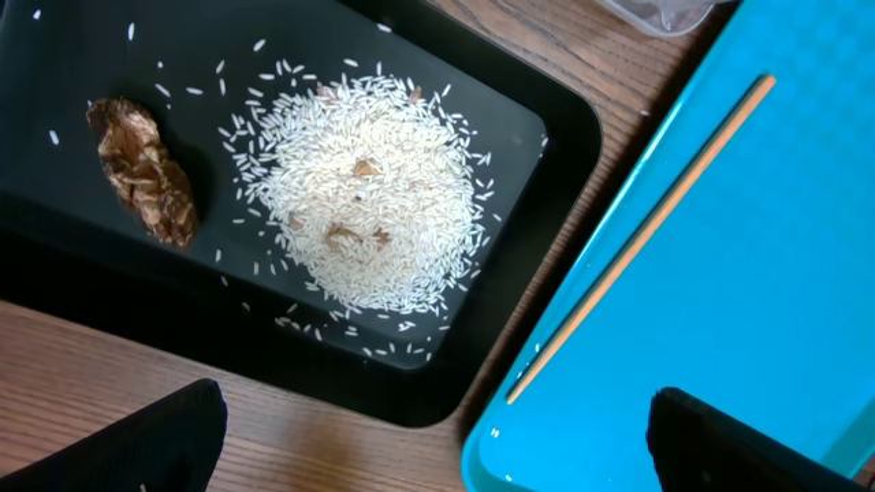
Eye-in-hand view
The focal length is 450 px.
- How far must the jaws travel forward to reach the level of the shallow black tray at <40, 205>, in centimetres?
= 12.6
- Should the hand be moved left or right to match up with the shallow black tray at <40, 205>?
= left
